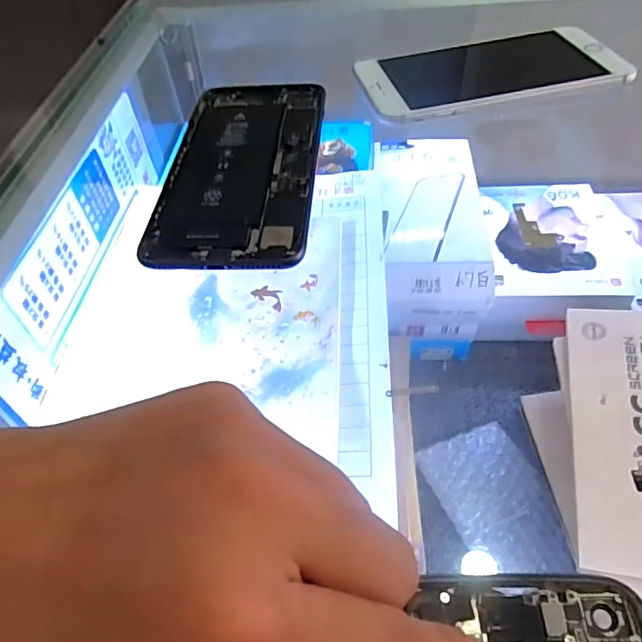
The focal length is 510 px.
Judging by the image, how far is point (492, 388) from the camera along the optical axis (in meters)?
0.502

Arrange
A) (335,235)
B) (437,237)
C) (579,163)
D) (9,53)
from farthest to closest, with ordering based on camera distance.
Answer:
(9,53), (579,163), (437,237), (335,235)

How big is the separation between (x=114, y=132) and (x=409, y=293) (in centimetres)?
27.1

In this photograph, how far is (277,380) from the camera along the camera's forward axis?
311mm

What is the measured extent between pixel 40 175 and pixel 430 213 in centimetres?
31.5

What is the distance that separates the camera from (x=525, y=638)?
129 millimetres

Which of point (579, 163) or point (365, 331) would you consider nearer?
point (365, 331)

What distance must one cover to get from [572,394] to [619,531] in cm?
10.3

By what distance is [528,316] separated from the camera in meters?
0.499

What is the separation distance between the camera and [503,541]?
39.3 cm

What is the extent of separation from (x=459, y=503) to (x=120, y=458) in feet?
1.194

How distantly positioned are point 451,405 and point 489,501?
0.104 m

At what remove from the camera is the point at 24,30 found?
132.3 cm

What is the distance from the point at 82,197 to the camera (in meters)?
0.366

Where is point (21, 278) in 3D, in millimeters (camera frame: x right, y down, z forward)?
(-176, -25, 302)

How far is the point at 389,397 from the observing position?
12.01 inches

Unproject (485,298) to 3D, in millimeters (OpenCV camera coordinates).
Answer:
(137, -19, 429)

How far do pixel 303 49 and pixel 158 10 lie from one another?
24.5 centimetres

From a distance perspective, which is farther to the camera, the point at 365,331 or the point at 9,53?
the point at 9,53

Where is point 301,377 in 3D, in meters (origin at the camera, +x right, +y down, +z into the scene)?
(-0.012, 0.034, 0.310)

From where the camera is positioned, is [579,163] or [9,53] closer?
[579,163]

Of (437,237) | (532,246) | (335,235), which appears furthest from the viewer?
(532,246)

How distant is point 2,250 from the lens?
0.867ft
